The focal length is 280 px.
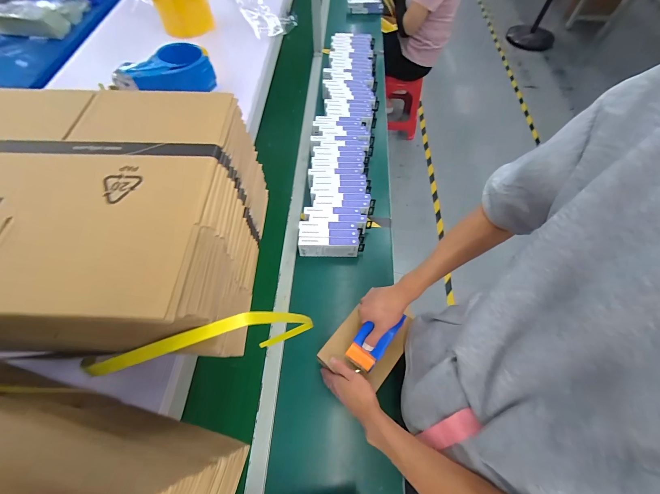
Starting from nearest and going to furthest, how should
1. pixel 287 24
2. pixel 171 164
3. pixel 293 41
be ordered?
pixel 171 164 < pixel 287 24 < pixel 293 41

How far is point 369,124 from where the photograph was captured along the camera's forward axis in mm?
1101

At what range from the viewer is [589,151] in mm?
274

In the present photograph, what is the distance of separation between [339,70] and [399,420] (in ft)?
4.29

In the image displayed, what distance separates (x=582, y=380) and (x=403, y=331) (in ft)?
1.20

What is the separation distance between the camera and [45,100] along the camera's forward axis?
0.27 meters

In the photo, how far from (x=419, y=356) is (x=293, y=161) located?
977 mm

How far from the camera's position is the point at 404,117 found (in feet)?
7.49

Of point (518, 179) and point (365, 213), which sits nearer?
point (518, 179)

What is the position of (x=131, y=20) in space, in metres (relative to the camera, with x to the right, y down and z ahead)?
(-0.485, -0.554, 0.688)

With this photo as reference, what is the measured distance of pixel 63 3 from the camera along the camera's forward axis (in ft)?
4.89

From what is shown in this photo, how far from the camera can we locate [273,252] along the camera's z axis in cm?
121.3

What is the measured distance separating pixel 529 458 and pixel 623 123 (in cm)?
33.2

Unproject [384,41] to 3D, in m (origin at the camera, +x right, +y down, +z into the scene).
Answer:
(0.353, -1.325, 1.808)

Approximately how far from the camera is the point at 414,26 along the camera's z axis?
1555mm

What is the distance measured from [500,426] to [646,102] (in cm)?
35.4

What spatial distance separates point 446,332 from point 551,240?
0.840 ft

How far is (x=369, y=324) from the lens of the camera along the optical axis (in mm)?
549

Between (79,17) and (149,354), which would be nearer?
(149,354)

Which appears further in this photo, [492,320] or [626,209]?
[492,320]

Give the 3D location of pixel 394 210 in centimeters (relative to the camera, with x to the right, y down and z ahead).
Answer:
(43.8, -24.9, 190.7)

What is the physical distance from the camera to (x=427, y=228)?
6.190ft

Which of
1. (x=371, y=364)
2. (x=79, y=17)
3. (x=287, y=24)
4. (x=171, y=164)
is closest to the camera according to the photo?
(x=171, y=164)
